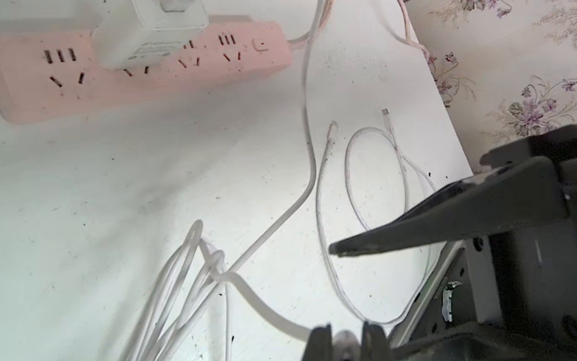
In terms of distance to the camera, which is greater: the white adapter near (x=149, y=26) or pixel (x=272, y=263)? Pixel (x=272, y=263).
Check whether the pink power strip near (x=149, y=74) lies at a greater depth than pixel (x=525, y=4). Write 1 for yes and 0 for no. 0
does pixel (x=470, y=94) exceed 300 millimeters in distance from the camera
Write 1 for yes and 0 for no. 1
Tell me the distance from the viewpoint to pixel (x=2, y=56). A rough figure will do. 240 millimeters.
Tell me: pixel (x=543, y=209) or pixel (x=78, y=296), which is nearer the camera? Pixel (x=543, y=209).
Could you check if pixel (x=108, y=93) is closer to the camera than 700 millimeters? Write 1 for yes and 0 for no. 1
